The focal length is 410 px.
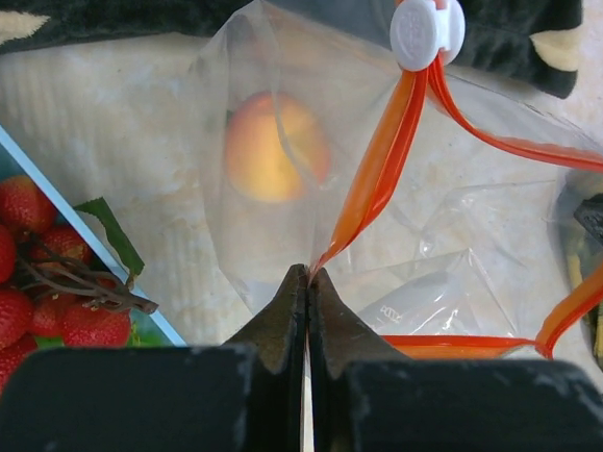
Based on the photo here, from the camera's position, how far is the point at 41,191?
241 mm

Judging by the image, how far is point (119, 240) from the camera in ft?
0.795

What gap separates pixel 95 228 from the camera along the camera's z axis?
0.247 metres

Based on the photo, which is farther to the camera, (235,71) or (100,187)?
(235,71)

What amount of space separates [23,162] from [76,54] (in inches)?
4.95

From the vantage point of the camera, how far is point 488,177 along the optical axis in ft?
1.404

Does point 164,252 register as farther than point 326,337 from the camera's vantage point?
Yes

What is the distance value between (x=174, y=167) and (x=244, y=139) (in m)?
0.061

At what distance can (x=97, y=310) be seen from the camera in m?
0.239

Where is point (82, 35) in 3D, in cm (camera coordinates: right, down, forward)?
(-14.0, -12.2, 26.0)

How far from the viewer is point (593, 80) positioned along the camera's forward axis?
480mm

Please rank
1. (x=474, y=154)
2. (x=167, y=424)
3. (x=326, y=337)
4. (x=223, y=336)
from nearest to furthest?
(x=167, y=424) → (x=326, y=337) → (x=223, y=336) → (x=474, y=154)

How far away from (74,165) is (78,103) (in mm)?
45

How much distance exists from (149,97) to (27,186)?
116 mm

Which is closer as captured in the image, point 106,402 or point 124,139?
point 106,402

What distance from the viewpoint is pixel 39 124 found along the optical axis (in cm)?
29.0

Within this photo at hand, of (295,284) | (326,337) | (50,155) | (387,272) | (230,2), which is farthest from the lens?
(387,272)

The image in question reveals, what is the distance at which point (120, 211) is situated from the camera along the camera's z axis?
1.006 feet

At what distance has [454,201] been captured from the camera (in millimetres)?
409

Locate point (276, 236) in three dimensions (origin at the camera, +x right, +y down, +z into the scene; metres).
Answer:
(-0.021, 0.009, 0.344)

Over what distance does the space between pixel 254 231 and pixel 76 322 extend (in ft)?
0.486

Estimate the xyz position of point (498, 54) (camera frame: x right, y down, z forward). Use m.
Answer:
(0.174, -0.151, 0.352)

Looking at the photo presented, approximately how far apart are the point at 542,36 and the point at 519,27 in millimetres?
24
